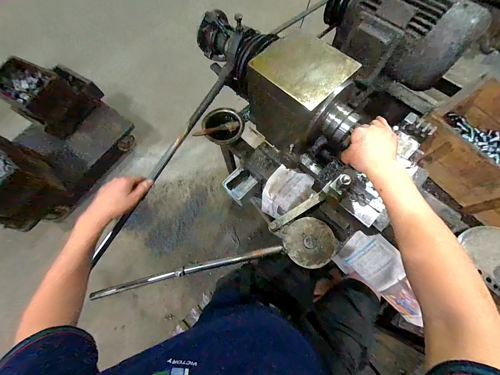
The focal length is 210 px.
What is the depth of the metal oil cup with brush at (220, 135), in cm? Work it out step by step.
Opposite edges: (201, 125), (245, 125)
Physical size across the line of sight ~ 14.3 cm
Size in pixels = 245 - 201 = 44 px
Distance = focal length * physical size / size in pixels = 210 * 14.3 / 44 = 68.2 cm
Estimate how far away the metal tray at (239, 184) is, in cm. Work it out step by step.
Opposite edges: (229, 195), (251, 174)
Physical size across the line of sight ~ 10.5 cm
Size in pixels = sqrt((251 - 229)**2 + (195 - 174)**2) = 30 px
Distance = focal length * physical size / size in pixels = 210 * 10.5 / 30 = 73.5 cm
